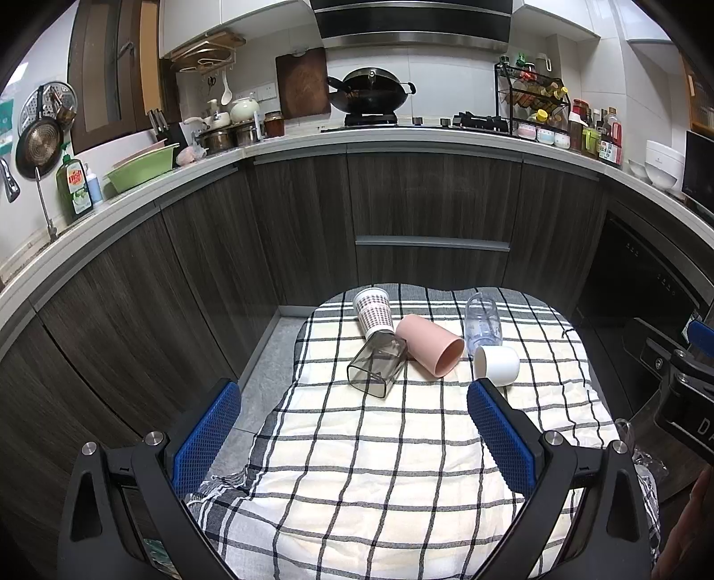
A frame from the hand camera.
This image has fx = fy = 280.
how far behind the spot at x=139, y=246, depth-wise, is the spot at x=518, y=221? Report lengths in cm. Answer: 35.8
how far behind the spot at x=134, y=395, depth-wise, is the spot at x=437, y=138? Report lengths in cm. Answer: 25.3
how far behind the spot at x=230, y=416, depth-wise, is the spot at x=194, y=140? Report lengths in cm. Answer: 101.5
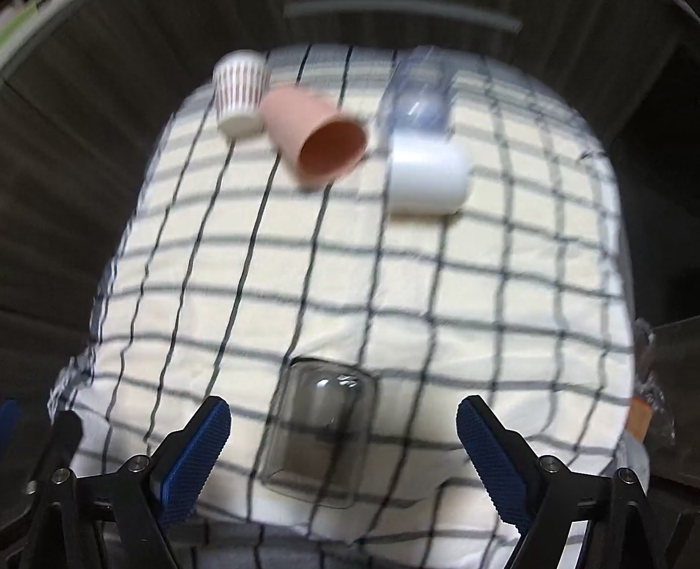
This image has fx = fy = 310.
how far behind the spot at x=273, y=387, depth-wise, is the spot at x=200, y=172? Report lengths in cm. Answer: 8.3
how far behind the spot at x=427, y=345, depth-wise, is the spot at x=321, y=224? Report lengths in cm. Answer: 4.4
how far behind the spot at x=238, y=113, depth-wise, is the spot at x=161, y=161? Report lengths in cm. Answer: 6.0
